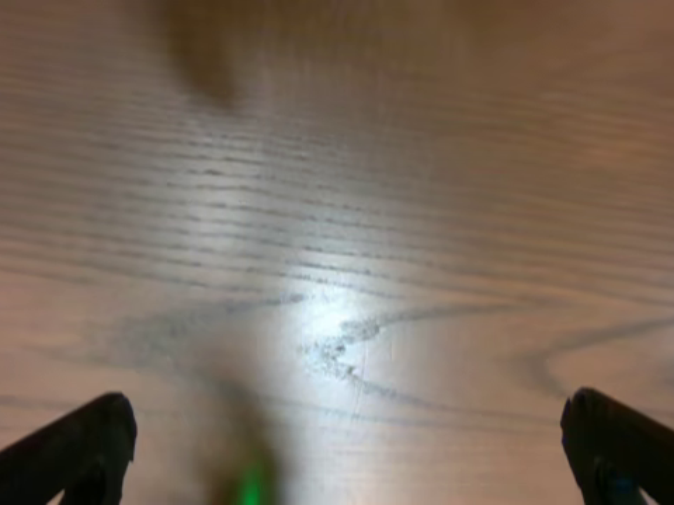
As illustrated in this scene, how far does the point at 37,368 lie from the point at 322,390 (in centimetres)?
13.5

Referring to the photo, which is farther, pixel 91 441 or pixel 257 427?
pixel 257 427

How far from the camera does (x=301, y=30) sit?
6.26 inches

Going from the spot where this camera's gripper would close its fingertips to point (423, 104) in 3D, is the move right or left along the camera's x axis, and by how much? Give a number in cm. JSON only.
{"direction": "right", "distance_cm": 3.2}

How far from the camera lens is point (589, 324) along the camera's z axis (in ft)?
0.773

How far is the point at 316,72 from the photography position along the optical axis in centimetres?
16.6

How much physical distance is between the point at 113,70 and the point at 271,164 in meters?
0.063

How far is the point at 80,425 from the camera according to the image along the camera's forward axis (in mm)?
78

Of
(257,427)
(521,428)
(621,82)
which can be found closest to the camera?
(621,82)

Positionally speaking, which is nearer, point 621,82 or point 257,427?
point 621,82

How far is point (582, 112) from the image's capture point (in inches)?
7.18

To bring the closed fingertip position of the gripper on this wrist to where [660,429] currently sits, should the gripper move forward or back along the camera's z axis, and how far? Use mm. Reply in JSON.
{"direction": "back", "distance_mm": 24}

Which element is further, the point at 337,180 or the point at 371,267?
the point at 371,267

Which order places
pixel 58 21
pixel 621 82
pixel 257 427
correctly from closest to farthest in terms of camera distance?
pixel 58 21
pixel 621 82
pixel 257 427

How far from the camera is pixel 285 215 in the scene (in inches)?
7.50

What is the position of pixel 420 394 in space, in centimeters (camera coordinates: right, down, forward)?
(4.6, 7.8, 24.7)

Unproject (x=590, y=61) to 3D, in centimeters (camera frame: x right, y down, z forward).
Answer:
(9.9, -7.5, 17.3)

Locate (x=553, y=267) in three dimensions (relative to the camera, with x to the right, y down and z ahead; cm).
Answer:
(10.5, 0.7, 21.6)

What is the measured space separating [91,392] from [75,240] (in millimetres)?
83

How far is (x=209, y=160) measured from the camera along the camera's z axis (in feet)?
0.580

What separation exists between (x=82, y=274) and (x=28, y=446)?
140 mm

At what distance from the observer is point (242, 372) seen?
0.227 meters

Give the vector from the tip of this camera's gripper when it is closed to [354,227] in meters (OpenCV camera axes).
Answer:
(0.006, -0.044, 0.101)

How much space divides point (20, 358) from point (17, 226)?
6.8 centimetres

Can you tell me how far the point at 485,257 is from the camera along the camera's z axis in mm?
210

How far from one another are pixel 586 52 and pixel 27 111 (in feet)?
0.679

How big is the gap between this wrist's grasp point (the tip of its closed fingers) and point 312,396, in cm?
15.0
